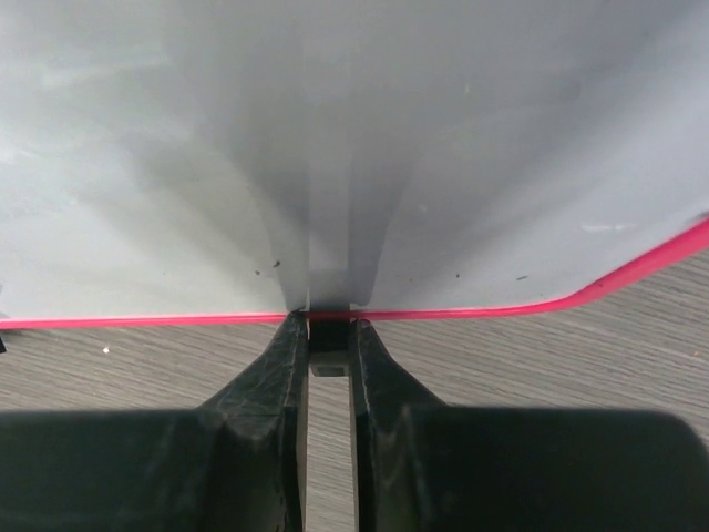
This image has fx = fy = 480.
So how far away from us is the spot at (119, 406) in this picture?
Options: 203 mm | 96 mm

203 mm

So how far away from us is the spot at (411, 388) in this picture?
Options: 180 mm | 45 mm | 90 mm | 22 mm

90 mm

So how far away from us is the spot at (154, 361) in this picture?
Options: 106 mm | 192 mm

192 mm

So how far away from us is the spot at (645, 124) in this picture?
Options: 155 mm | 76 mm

76 mm

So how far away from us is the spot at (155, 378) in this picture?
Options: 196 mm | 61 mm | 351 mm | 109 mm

196 mm

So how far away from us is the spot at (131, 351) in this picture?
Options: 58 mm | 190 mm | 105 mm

190 mm

